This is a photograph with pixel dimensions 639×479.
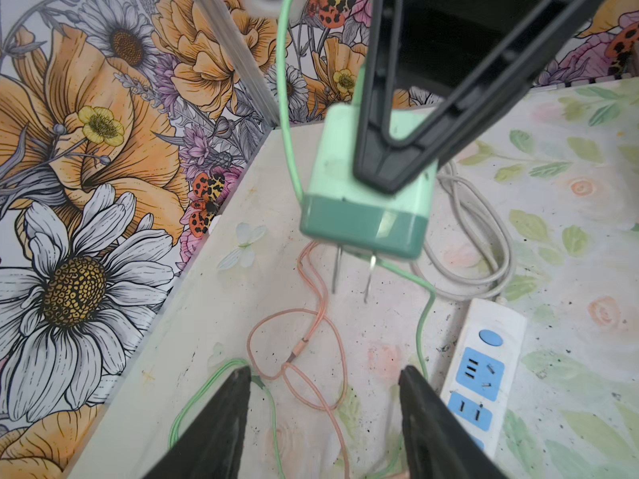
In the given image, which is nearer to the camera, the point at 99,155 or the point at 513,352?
the point at 513,352

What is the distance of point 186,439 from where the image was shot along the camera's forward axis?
67mm

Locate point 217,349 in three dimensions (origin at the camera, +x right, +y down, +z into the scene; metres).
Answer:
(-0.158, 0.159, 0.429)

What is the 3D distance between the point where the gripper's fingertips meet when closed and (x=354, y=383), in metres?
0.26

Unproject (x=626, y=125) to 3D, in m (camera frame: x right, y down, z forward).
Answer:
(0.409, -0.141, 0.345)

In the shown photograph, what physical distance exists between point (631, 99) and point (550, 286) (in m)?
0.30

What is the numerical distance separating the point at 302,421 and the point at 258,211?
0.37 meters

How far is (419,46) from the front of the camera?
0.380 feet

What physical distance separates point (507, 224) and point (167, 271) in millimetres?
608

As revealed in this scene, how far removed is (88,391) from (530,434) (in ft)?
2.06

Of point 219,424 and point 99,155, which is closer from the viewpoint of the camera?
point 219,424

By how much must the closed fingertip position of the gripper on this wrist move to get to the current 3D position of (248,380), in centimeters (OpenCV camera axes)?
(-2.8, 0.1, 0.7)

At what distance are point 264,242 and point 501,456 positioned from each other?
420 mm

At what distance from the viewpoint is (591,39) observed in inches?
16.45

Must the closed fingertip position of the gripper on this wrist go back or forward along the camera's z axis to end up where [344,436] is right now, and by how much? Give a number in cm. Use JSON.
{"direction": "forward", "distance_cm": 20.5}

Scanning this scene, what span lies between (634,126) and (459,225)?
0.25m

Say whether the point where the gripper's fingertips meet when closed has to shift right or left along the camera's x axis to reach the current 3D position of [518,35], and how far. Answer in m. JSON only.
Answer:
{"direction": "right", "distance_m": 0.051}

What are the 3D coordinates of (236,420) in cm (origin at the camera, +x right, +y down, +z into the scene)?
(-2.5, 5.1, 8.3)

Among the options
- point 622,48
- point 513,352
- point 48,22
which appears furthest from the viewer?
point 622,48

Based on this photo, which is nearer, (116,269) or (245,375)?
(245,375)

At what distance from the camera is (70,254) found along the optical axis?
17.04 inches

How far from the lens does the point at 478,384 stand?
252 mm

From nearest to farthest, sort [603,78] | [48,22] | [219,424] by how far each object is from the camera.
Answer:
1. [219,424]
2. [48,22]
3. [603,78]

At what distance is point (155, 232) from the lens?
0.54m

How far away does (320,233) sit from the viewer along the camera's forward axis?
3.48 inches

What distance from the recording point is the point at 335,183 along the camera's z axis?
88 millimetres

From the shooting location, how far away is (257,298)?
44.9 cm
